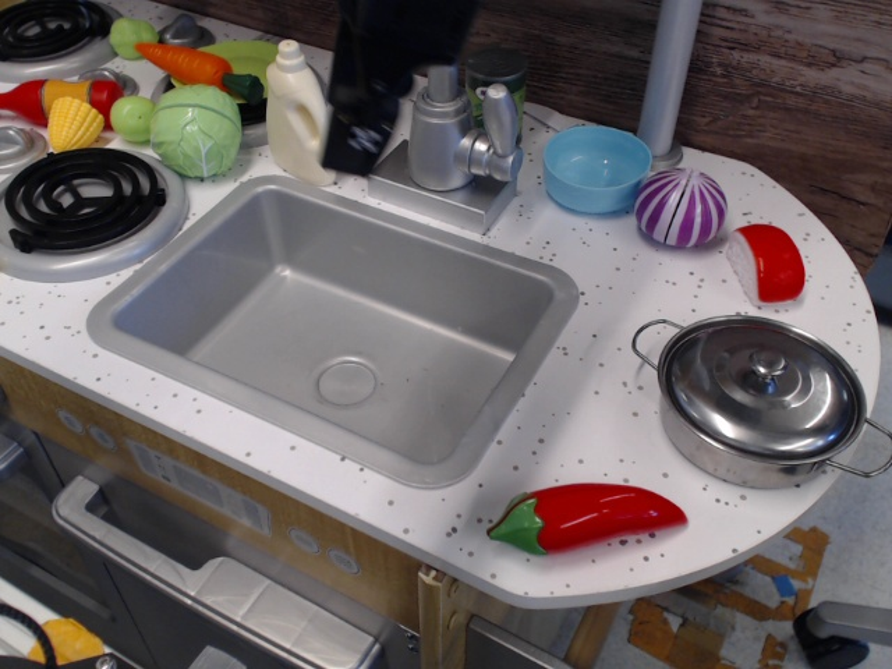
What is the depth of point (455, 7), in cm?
35.3
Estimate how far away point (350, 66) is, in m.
0.428
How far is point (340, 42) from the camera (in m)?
0.416
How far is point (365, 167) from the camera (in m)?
0.406
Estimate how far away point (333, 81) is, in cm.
43.7
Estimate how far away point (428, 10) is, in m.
0.354
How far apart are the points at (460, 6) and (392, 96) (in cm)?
4.7
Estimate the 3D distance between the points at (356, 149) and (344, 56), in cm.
6.0
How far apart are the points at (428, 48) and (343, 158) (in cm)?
6.6
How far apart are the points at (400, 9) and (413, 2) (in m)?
0.006
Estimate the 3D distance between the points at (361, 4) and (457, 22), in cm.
4.2
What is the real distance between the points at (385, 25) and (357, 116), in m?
0.039
